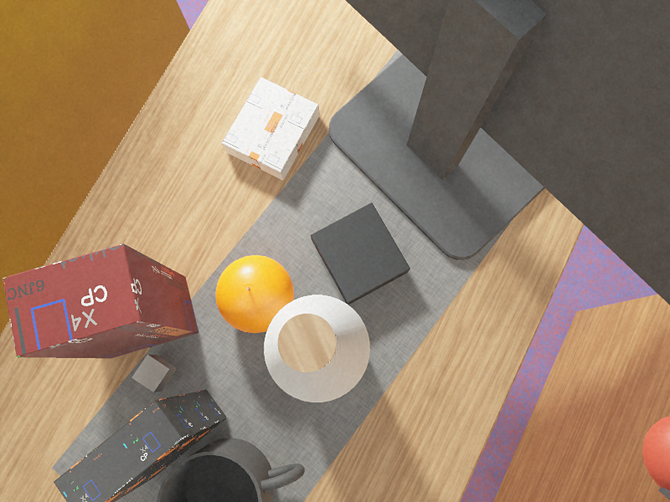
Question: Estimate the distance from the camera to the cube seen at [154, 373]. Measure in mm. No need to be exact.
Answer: 554

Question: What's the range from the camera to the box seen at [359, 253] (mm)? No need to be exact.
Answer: 573

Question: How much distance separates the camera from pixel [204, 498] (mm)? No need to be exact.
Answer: 552

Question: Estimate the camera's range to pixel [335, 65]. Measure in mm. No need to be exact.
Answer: 645

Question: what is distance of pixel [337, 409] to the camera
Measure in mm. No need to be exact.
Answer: 571

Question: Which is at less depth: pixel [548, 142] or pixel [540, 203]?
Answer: pixel [548, 142]

